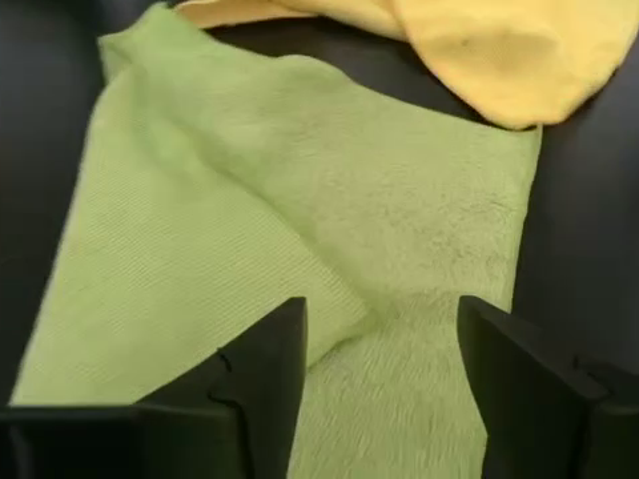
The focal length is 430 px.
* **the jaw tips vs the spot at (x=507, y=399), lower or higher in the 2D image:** higher
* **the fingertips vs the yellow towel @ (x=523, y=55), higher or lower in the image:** lower
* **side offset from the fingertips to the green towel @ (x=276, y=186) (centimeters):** 4.6 to the left
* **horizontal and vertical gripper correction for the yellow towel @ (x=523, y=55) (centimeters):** 11.5 to the right and 7.8 up
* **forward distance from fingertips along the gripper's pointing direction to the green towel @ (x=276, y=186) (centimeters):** 11.7
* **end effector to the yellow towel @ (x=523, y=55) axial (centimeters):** 23.5
